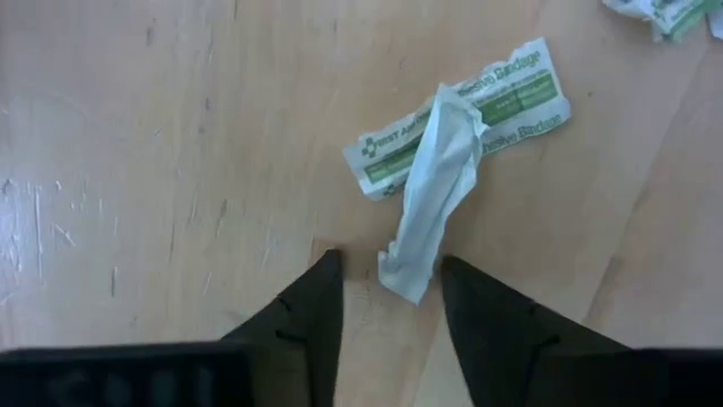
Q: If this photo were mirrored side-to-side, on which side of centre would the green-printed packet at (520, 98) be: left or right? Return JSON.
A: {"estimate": "left"}
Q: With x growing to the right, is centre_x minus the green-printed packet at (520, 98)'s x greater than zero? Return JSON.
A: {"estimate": "no"}
